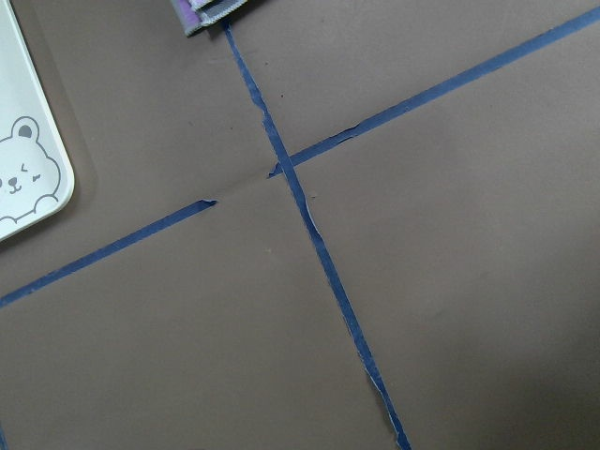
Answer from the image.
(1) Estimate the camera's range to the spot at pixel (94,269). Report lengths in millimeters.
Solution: 429 millimeters
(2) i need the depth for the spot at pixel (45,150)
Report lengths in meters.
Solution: 0.438 meters
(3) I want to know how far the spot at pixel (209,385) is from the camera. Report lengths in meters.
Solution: 0.403 meters
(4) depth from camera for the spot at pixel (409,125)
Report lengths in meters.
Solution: 0.366 meters
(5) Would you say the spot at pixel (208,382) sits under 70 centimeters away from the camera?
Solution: yes
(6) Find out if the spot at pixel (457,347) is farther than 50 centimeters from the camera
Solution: no
